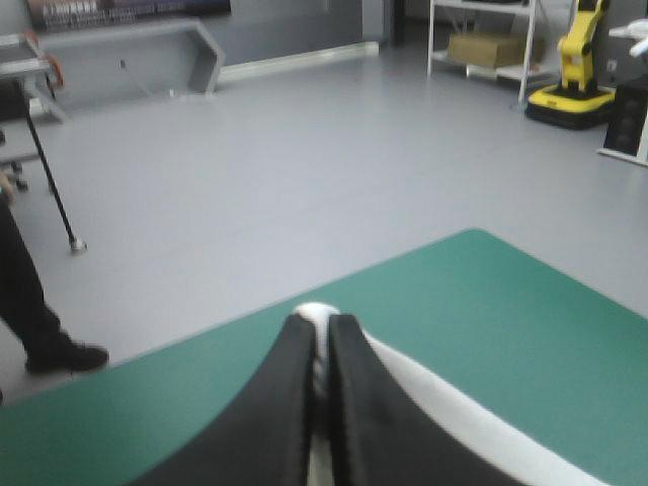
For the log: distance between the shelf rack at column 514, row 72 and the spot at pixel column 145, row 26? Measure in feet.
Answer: 9.7ft
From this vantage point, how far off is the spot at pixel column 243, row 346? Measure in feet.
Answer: 2.8ft
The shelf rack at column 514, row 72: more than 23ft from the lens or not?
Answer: no
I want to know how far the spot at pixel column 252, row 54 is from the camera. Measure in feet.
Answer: 15.8ft
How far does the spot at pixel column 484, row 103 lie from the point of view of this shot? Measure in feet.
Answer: 13.6ft
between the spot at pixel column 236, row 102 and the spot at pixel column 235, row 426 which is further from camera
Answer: the spot at pixel column 236, row 102
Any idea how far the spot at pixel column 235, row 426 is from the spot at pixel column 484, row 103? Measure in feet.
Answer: 14.5ft
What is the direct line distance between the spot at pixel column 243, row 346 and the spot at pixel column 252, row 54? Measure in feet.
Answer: 14.3ft
